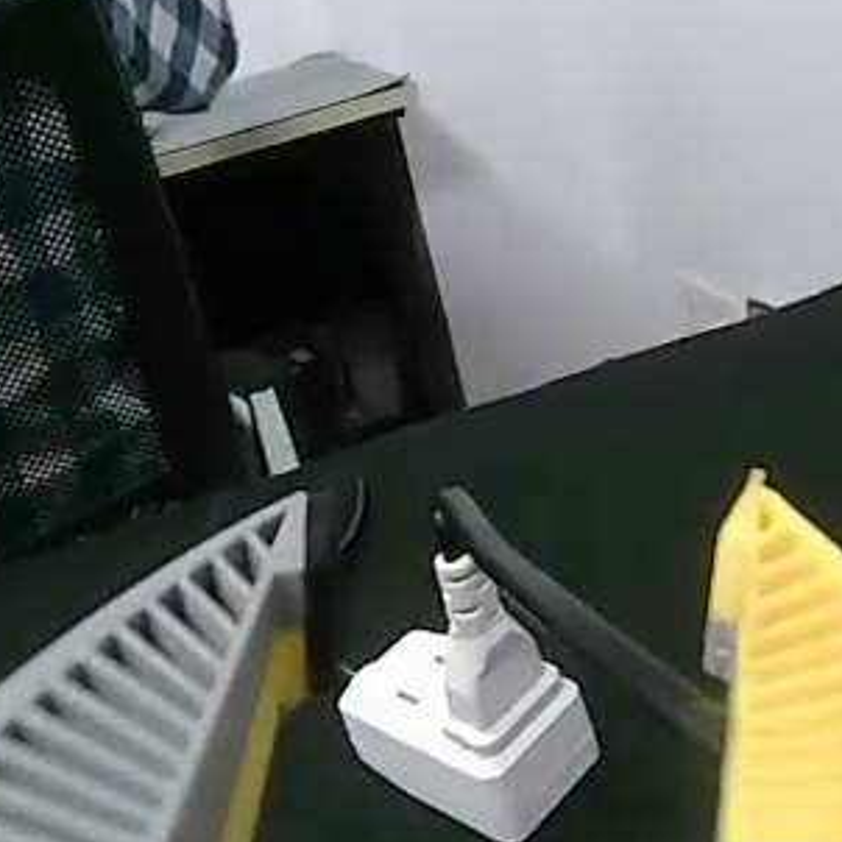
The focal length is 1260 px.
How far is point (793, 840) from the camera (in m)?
0.085
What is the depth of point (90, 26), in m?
0.523
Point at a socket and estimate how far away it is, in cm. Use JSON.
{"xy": [461, 748], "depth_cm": 23.6}
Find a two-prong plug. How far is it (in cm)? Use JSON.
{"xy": [478, 659], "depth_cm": 22.9}
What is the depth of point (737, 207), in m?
1.449
